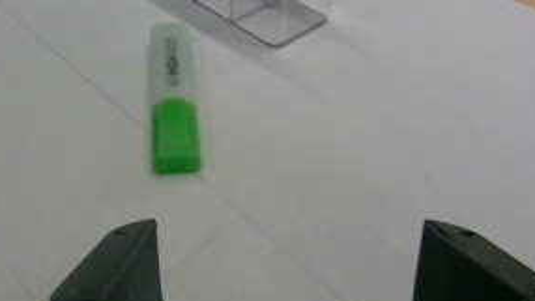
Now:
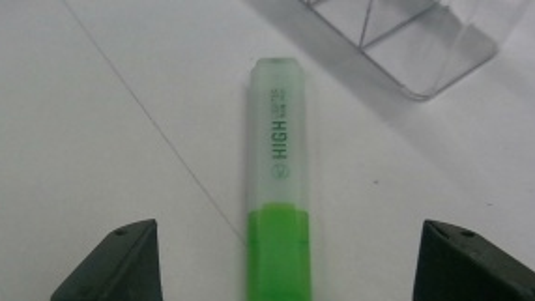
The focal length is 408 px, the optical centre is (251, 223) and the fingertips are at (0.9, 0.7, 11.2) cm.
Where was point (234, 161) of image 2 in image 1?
[141, 88]
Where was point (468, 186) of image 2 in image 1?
[313, 93]
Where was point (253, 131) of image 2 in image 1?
[153, 65]
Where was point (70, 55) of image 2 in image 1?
[6, 35]
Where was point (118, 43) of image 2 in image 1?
[46, 26]
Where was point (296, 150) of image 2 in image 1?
[185, 71]
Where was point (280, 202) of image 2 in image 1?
[173, 98]
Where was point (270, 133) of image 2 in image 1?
[165, 62]
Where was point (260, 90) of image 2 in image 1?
[157, 39]
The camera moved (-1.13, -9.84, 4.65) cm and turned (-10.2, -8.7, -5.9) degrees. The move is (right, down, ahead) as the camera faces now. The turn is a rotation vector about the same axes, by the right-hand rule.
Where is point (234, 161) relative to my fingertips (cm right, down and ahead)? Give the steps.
Match in image 1: (141, 88)
Lens distortion: small
Corrected for the turn = (141, 88) rotated by (10.2, 8.7, 5.9) degrees = (218, -2)
Shift in y = -2 − 161 = -163 px
Pixels from centre = -2 − 223 = -225 px
Depth = (focal length × move down − pixels from centre × move ahead) ÷ shift = (408 × (-9.84) − (-225) × 4.65) ÷ (-163) = (-4014.72 − (-1046.25)) ÷ (-163) = -2968.47 ÷ (-163) = 18.2 cm
Right of the camera = (x − centre x) × depth ÷ focal length = (234 − 251) × 18.2 ÷ 408 = -0.8 cm
Down from the camera = (y − centre y) × depth ÷ focal length = (161 − 223) × 18.2 ÷ 408 = -2.8 cm
Offset = (right, down, depth) − fingertips = (-0.8, -2.8, 18.2) − (0.9, 0.7, 11.2) = (-1.7, -3.5, 7.0) cm
Between the fingers? no
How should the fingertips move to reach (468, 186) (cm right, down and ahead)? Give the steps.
Match in image 1: (313, 93)
Lens distortion: small
Corrected for the turn = (313, 93) rotated by (10.2, 8.7, 5.9) degrees = (405, 12)
Shift in y = 12 − 186 = -174 px
Pixels from centre = 12 − 223 = -211 px
Depth = (focal length × move down − pixels from centre × move ahead) ÷ shift = (408 × (-9.84) − (-211) × 4.65) ÷ (-174) = (-4014.72 − (-981.15)) ÷ (-174) = -3033.57 ÷ (-174) = 17.4 cm
Right of the camera = (x − centre x) × depth ÷ focal length = (468 − 251) × 17.4 ÷ 408 = 9.3 cm
Down from the camera = (y − centre y) × depth ÷ focal length = (186 − 223) × 17.4 ÷ 408 = -1.6 cm
Offset = (right, down, depth) − fingertips = (9.3, -1.6, 17.4) − (0.9, 0.7, 11.2) = (8.4, -2.3, 6.2) cm
Between the fingers? no
